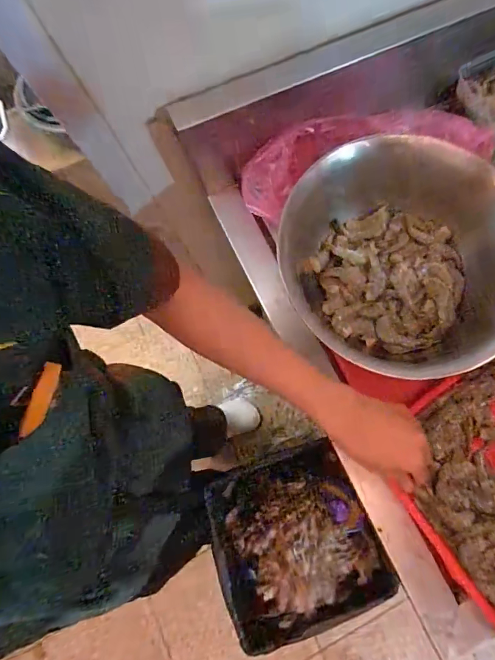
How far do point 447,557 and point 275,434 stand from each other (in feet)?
3.057

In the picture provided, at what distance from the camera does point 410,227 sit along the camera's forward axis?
558 millimetres

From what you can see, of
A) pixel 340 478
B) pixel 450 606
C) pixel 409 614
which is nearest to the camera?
pixel 450 606

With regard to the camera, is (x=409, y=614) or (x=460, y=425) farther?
(x=409, y=614)

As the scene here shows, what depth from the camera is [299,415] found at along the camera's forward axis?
136.5 cm

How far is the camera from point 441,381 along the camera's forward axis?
1.596 ft

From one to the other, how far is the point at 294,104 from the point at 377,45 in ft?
0.444

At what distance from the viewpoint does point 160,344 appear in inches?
59.78

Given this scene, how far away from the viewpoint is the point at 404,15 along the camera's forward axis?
511 millimetres

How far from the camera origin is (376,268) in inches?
21.06

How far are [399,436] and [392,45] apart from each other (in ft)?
1.657

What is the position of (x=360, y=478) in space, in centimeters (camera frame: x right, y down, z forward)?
(15.5, 19.6, 51.7)

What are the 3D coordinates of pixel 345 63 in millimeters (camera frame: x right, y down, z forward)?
(135, -357, 507)

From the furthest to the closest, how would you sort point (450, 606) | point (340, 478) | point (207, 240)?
point (340, 478), point (207, 240), point (450, 606)

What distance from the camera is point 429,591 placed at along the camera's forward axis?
47.3cm

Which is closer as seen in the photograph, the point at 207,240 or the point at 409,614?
the point at 207,240

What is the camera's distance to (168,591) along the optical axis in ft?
4.174

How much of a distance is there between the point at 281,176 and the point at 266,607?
82.4cm

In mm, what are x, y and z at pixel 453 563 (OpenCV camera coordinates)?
(243, 270, 437)

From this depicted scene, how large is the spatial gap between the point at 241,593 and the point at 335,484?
286 mm

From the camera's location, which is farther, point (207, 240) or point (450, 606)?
point (207, 240)

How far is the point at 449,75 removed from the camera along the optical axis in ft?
1.844

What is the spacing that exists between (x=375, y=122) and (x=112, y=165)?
40.3 cm
